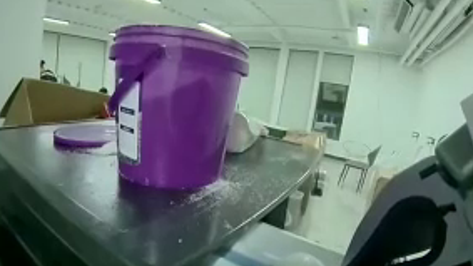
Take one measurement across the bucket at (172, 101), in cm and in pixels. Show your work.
Actual size ≈ 14.0 cm
Opposite edges: (109, 105), (234, 109)
Size in pixels = √((234 − 109)² + (109 − 105)²) = 125 px
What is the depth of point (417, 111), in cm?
402.1
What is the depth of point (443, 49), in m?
2.992
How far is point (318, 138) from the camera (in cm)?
460.7
